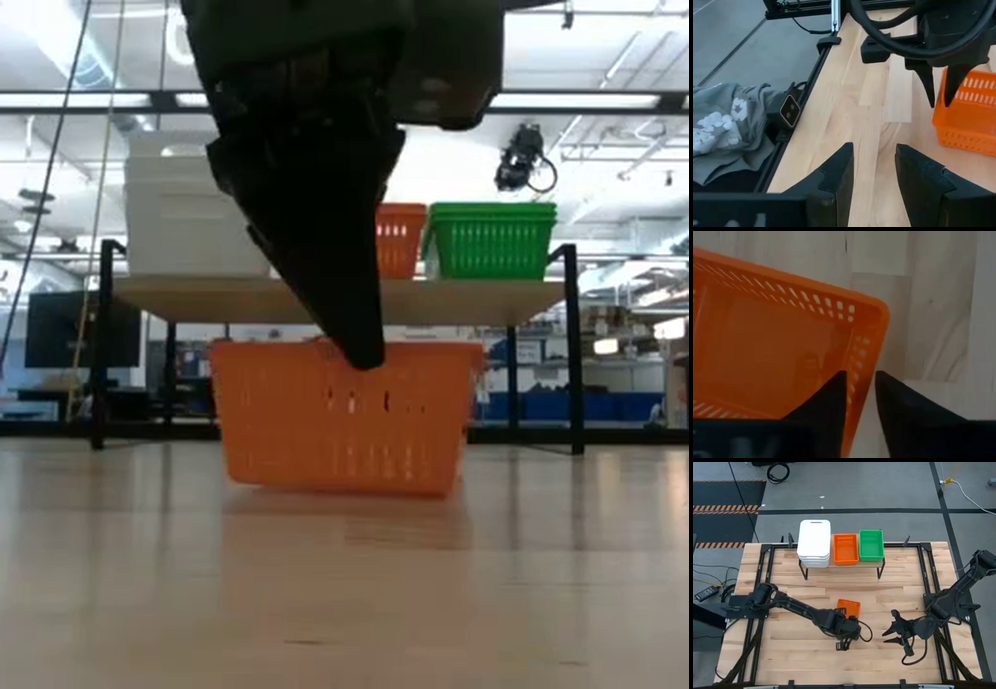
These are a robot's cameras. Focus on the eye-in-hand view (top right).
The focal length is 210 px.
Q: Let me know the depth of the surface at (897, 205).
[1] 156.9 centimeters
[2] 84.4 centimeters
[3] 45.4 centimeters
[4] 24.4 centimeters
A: 4
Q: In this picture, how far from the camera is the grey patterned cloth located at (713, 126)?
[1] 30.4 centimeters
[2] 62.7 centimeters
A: 2
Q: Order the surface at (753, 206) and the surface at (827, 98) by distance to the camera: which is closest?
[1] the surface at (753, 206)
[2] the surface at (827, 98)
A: 1
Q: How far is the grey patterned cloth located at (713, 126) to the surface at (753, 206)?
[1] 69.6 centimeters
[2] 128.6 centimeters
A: 1
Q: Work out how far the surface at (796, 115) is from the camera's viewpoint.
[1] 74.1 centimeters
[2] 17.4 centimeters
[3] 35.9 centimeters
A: 3
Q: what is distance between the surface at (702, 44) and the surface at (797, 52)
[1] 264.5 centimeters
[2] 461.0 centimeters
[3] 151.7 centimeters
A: 3
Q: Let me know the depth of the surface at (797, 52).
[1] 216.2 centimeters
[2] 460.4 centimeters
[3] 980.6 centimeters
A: 1
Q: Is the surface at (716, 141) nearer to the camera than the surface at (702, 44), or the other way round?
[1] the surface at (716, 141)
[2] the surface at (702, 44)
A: 1
